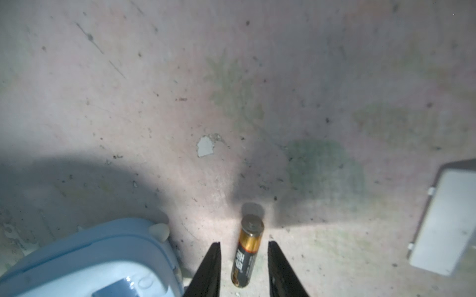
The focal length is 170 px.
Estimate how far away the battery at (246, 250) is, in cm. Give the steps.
Physical size ~ 1.3 cm
Edge pixels: (236, 249), (257, 253)
Apparent size = sqrt((257 - 236)**2 + (253 - 249)**2) = 21 px
Depth = focal length * physical size / apparent size = 170 * 1.3 / 21 = 10.5 cm
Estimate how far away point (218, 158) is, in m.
0.094
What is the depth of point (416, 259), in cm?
9.6
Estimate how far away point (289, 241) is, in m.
0.107
